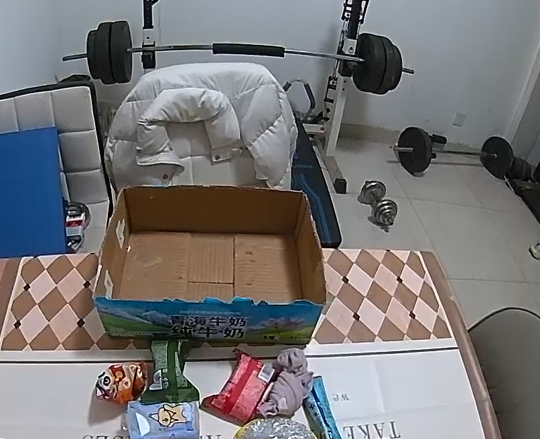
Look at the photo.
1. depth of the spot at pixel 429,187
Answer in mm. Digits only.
2335
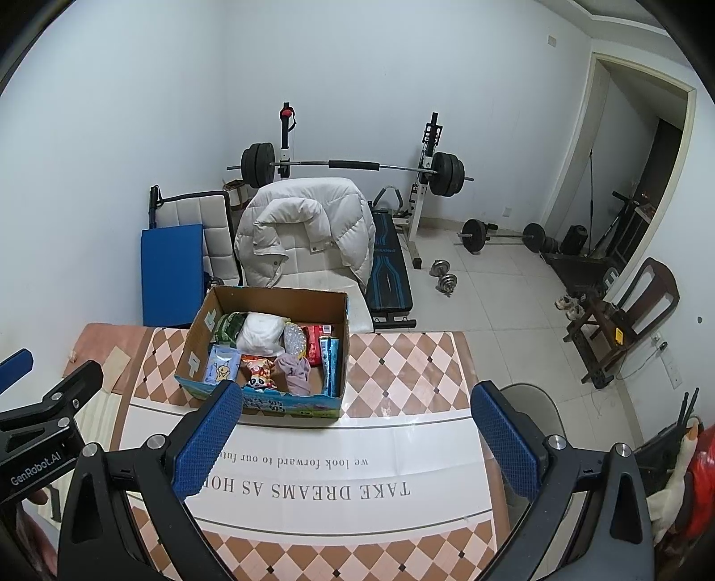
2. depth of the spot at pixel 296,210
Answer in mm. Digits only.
1002
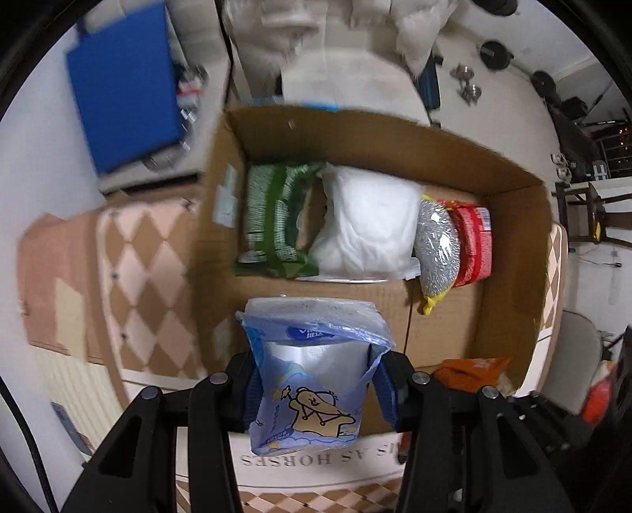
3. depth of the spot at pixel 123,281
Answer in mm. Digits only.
227
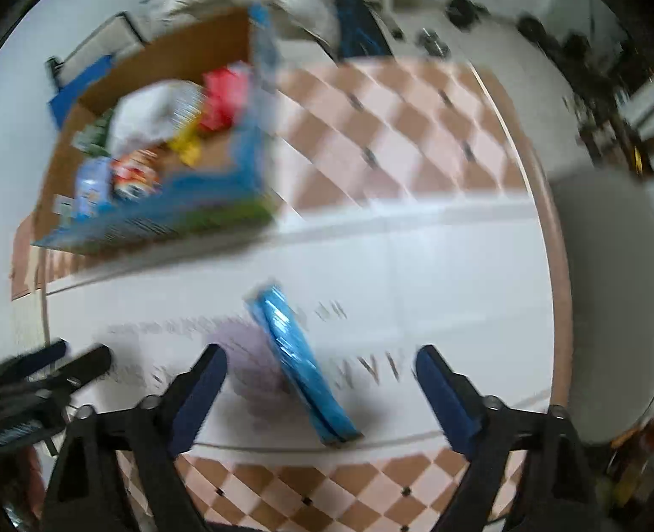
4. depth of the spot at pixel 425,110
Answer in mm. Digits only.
254
